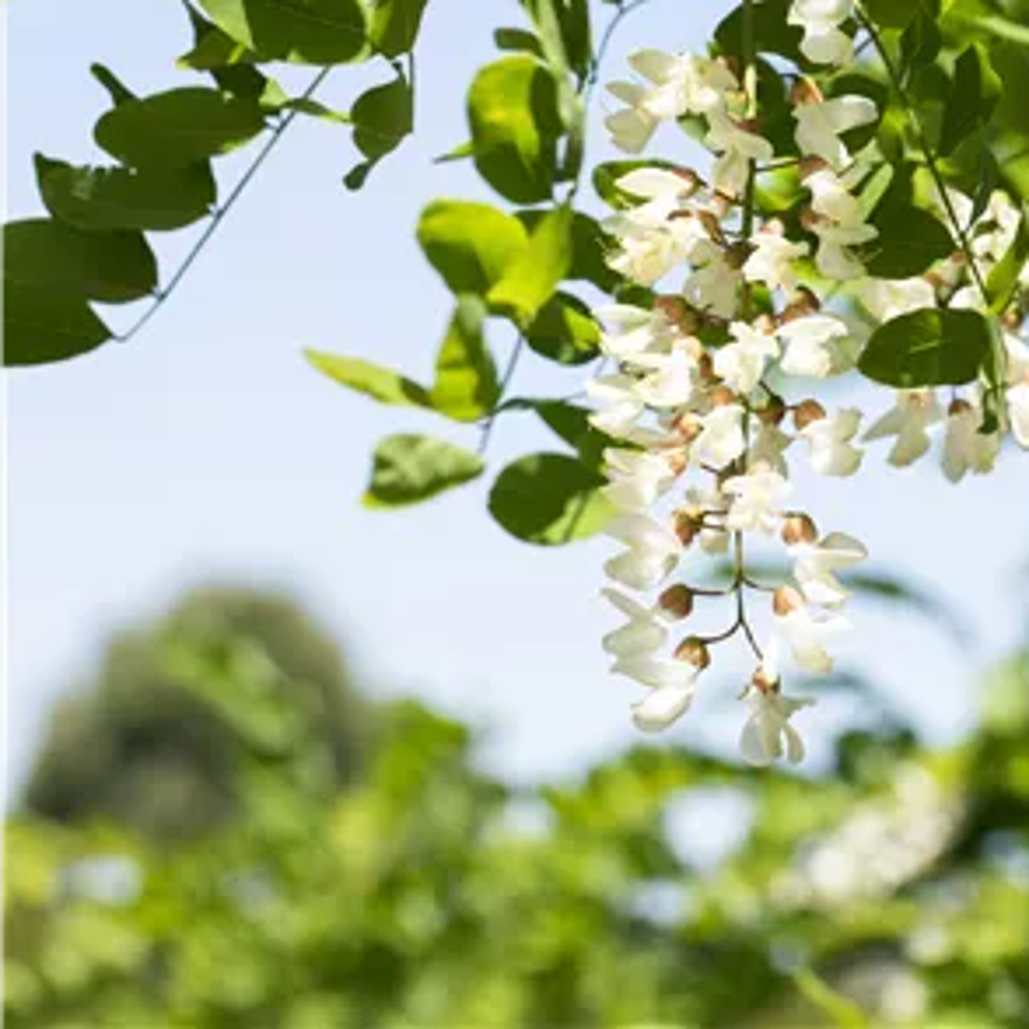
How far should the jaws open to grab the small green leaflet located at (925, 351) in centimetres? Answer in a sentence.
Width-wise, the small green leaflet located at (925, 351) comes in at 1.5 centimeters.
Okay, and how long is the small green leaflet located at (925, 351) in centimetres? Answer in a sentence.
In the real world, the longest dimension of the small green leaflet located at (925, 351) is about 2.6 centimeters.
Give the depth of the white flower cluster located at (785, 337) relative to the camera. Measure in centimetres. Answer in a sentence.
From the lens, the white flower cluster located at (785, 337) is about 64.7 centimeters away.
